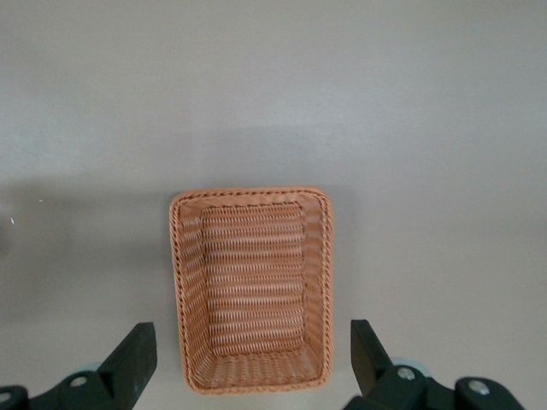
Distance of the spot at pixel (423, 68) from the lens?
~52.6 cm

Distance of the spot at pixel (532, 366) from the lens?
~61.7 cm

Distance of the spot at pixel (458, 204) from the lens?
~56.4 cm

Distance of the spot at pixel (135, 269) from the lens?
~56.7 cm

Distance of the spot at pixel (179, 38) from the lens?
~50.9 cm

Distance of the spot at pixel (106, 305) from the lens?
~57.5 cm

